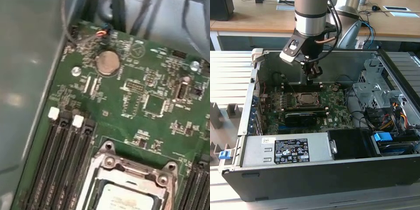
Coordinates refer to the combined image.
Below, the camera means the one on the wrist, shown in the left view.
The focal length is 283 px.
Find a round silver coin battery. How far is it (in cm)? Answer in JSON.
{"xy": [108, 61], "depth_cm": 23.5}
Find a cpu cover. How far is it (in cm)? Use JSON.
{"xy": [135, 168], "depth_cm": 23.2}
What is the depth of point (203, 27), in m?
0.253
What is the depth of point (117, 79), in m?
0.240
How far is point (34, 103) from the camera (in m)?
0.222
